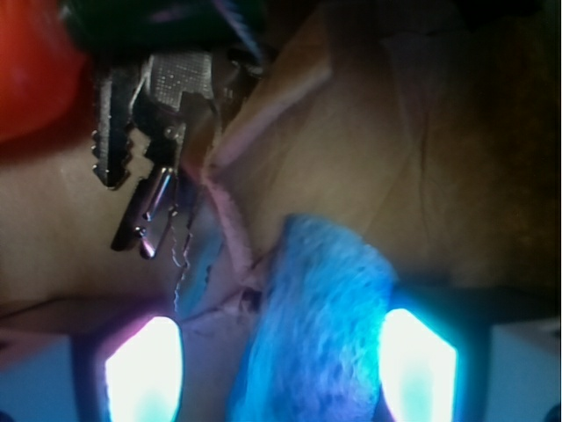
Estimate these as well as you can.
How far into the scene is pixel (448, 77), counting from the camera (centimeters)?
8.0 cm.
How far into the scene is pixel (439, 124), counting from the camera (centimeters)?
8.1 cm.
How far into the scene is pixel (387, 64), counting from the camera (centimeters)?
7.7 cm.
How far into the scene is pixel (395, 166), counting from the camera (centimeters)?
8.0 cm.
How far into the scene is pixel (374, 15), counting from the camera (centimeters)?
7.3 cm.
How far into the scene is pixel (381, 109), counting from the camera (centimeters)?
7.8 cm.
